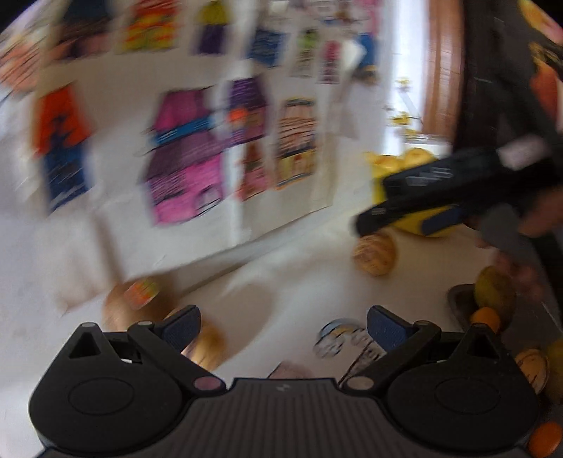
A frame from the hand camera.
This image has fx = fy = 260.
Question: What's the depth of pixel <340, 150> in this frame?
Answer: 0.372 meters

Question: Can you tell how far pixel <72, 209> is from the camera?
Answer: 0.135 meters

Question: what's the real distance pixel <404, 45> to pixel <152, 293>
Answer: 0.593 meters

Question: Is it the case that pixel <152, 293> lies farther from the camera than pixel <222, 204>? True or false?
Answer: false

